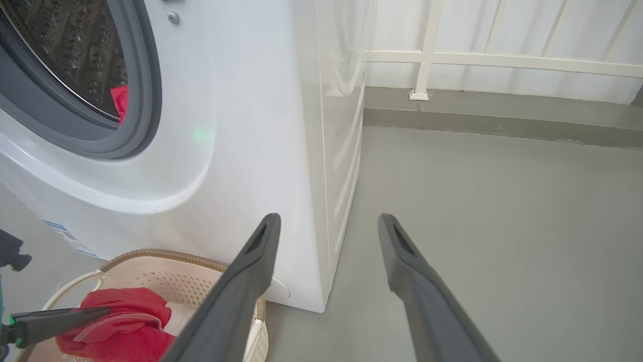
The distance between the lens and the spot at pixel (558, 317) is 15 in.
As far as I can tell, the spot at pixel (143, 140) is 10 in from the camera.
Between the grey gasket seen at (140, 126) and the spot at pixel (216, 137), the greater distance from the camera belongs to the grey gasket seen at (140, 126).
The photo places the spot at pixel (375, 272) at a depth of 18 in.
Depth-wise, of the spot at pixel (240, 209) and the spot at pixel (323, 51), the nearer is the spot at pixel (323, 51).
